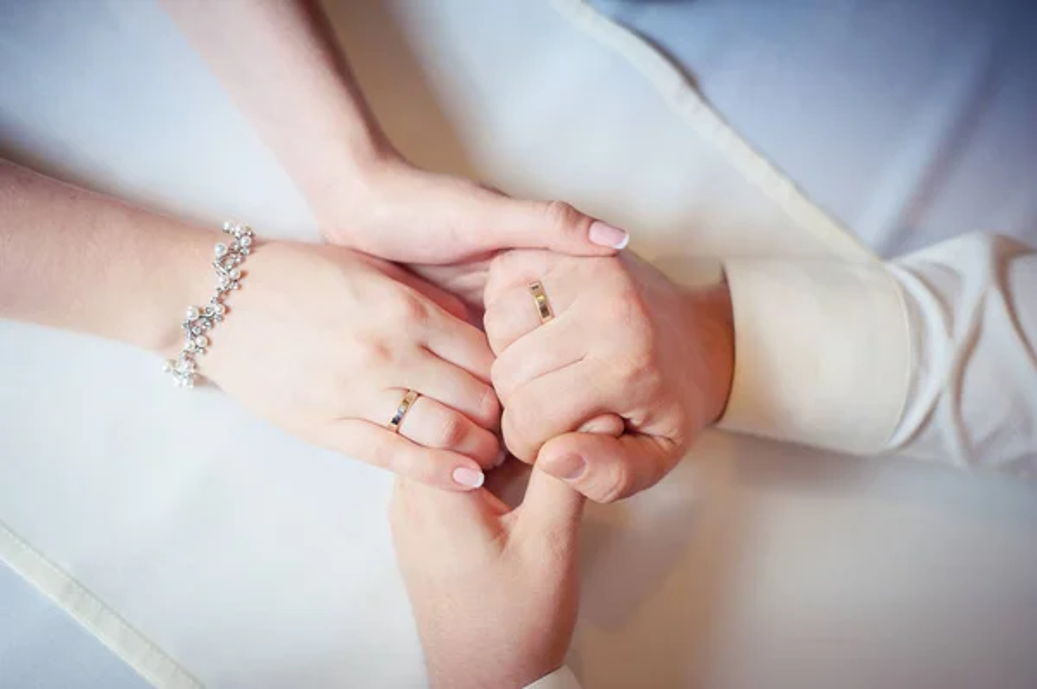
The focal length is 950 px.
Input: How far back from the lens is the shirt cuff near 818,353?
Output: Approximately 33.7 cm
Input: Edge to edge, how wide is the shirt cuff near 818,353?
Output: Approximately 7.8 cm
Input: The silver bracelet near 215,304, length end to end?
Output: Approximately 6.3 cm
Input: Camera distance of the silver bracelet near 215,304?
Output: Approximately 34.6 cm
